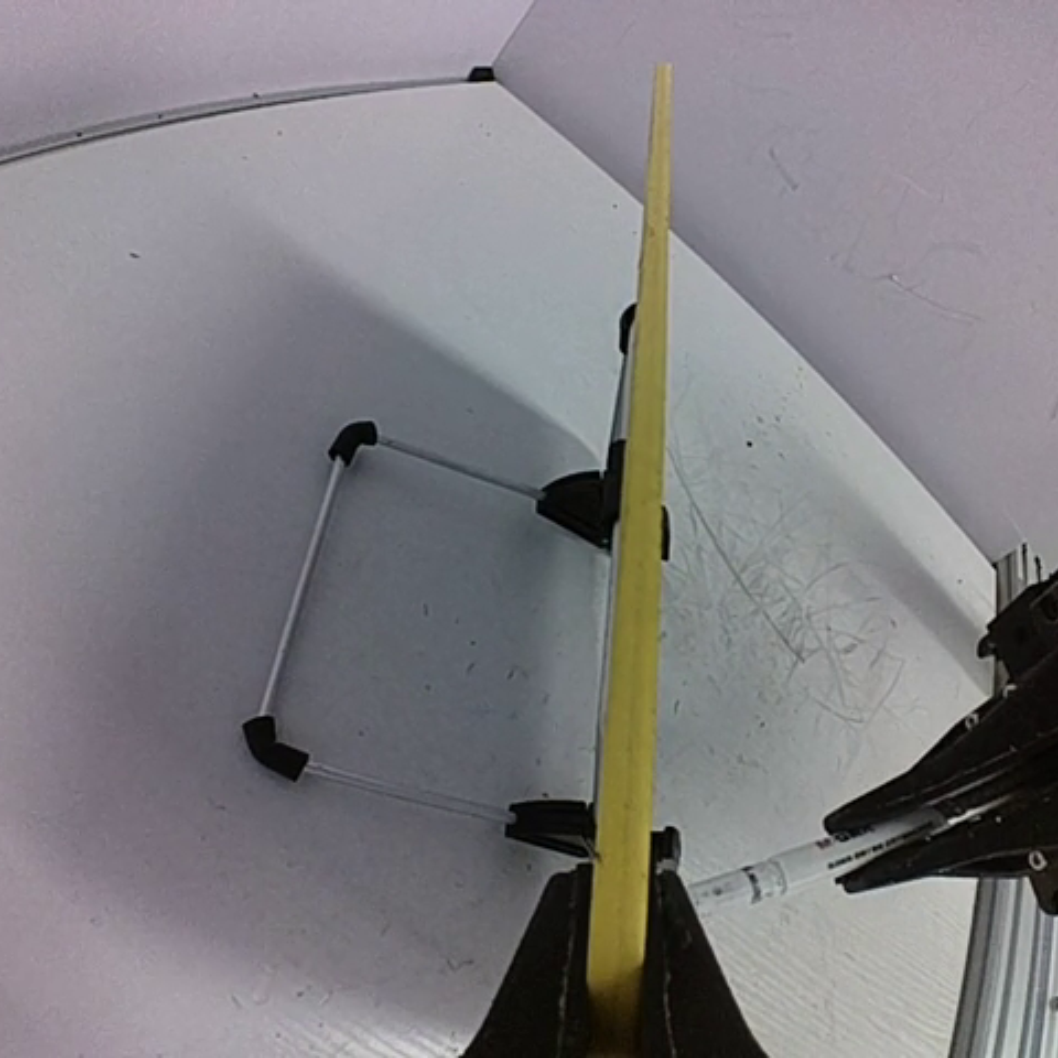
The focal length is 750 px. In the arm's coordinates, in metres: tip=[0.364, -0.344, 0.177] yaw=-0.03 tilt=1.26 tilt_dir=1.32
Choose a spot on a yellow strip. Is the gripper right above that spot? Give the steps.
Yellow strip: pixel (631, 704)
Where the gripper would land: (325, 977)
Offset right in the image ≈ -0.014 m (measured parallel to the ground, though from here the point appears right of the landing spot)
Offset up in the image ≈ 0.017 m
Image right, in the arm's axes = (cos(yaw), sin(yaw)) = (cos(-0.03), sin(-0.03)) = (1.000, -0.030)
Image up, in the arm's axes = (-sin(yaw), cos(yaw)) = (0.030, 1.000)
Move = offset right × image right + offset up × image up = -0.014 × (1.000, -0.030) + 0.017 × (0.030, 1.000) = (-0.013, 0.017) m
New position = tip + move = (0.364, -0.344) + (-0.013, 0.017) = (0.351, -0.327) m
Distance to move = √((-0.013)² + 0.017²) = 0.021 m
Lined up (within 0.02 m)? 0.021 ≥ 0.02, so no
